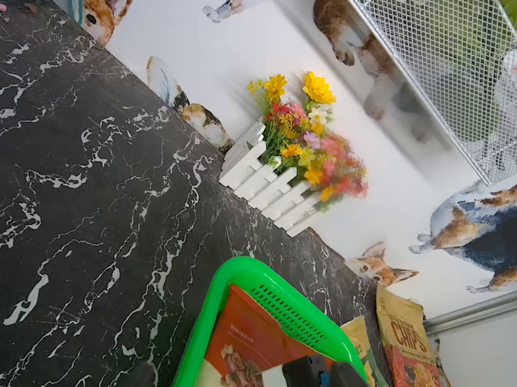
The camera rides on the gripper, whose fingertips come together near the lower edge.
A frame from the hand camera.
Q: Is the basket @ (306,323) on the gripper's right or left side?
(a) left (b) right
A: (b) right
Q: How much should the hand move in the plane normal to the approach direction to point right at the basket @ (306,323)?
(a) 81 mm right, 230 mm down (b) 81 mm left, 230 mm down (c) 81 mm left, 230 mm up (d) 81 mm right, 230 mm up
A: (a) 81 mm right, 230 mm down
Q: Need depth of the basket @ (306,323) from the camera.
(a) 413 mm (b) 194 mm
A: (a) 413 mm
